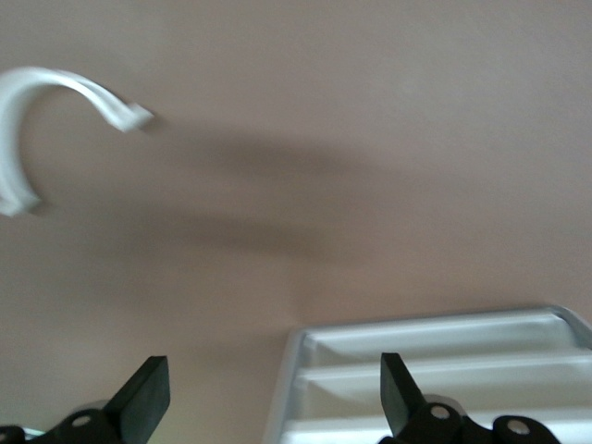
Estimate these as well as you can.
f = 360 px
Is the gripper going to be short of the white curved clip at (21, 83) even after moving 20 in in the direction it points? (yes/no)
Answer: no
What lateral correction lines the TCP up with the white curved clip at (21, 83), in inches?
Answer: 10.2 in to the left, approximately.
